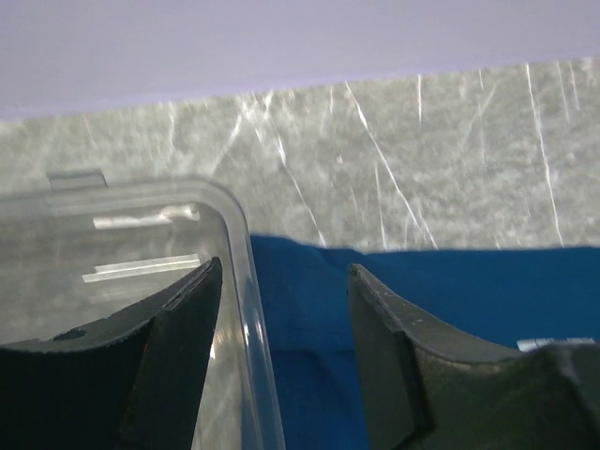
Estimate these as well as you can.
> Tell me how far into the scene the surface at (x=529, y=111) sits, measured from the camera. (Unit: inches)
17.1
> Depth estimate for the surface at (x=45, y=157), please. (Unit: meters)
0.345
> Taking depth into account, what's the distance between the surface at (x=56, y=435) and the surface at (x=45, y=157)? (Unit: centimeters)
36.7
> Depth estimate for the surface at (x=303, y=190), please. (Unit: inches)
14.4
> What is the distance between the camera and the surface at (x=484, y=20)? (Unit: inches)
15.0
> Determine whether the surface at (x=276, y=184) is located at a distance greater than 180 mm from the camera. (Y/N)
Y
